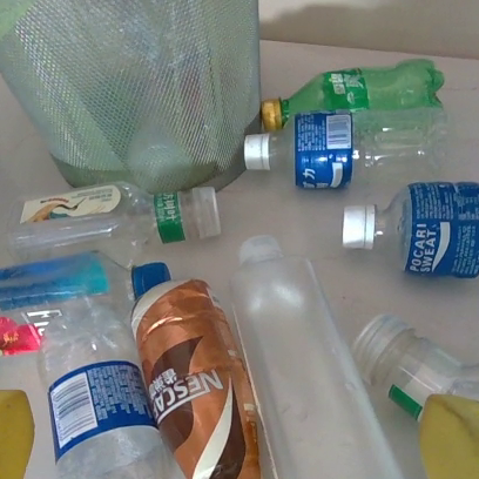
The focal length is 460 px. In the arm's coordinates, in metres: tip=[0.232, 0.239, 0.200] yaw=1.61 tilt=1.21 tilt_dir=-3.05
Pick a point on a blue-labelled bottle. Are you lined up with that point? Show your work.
Blue-labelled bottle: at (100, 429)
Spot straight below the gripper: below the picture
Gap right in the picture ≈ -0.085 m
Gap up in the picture ≈ 0.052 m
Picture right, in the arm's axes = (cos(yaw), sin(yaw)) = (cos(1.61), sin(1.61)) = (-0.039, 0.999)
Picture up, in the arm's axes = (-sin(yaw), cos(yaw)) = (-0.999, -0.039)
Move = gap right × picture right + gap up × picture up = -0.085 × (-0.039, 0.999) + 0.052 × (-0.999, -0.039) = (-0.049, -0.087) m
Goal = tip + move = (0.232, 0.239) + (-0.049, -0.087) = (0.183, 0.152) m
Distance to move = √((-0.049)² + (-0.087)²) = 0.100 m
Lined up (within 0.02 m)? 0.100 ≥ 0.02, so no
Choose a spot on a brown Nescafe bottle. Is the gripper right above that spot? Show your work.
Brown Nescafe bottle: at (201, 405)
Spot straight below the gripper: below the picture
Gap right in the picture ≈ -0.033 m
Gap up in the picture ≈ 0.062 m
Picture right, in the arm's axes = (cos(yaw), sin(yaw)) = (cos(1.61), sin(1.61)) = (-0.039, 0.999)
Picture up, in the arm's axes = (-sin(yaw), cos(yaw)) = (-0.999, -0.039)
Move = gap right × picture right + gap up × picture up = -0.033 × (-0.039, 0.999) + 0.062 × (-0.999, -0.039) = (-0.061, -0.035) m
Goal = tip + move = (0.232, 0.239) + (-0.061, -0.035) = (0.171, 0.204) m
Distance to move = √((-0.061)² + (-0.035)²) = 0.070 m
Lined up (within 0.02 m)? 0.070 ≥ 0.02, so no
